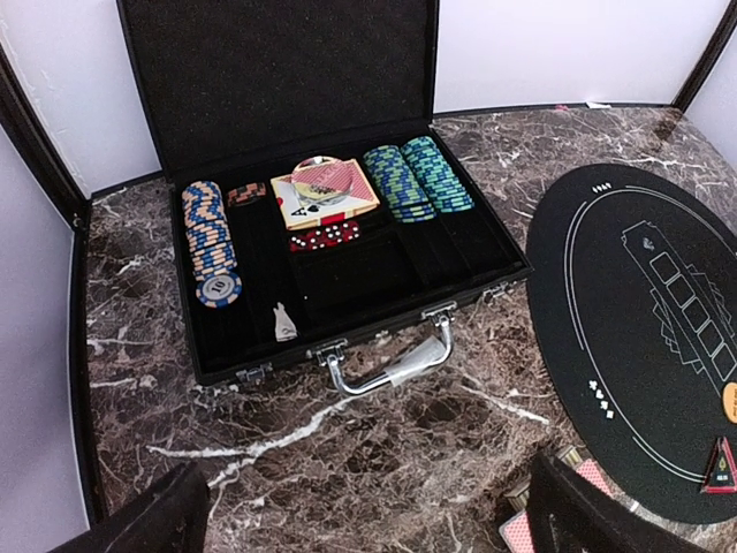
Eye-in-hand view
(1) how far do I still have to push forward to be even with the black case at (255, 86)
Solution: 31.2 cm
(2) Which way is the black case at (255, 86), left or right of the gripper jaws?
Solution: left
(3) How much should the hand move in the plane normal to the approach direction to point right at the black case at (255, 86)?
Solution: left 10.1 cm, up 11.5 cm
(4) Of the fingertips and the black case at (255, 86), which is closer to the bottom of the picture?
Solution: the fingertips
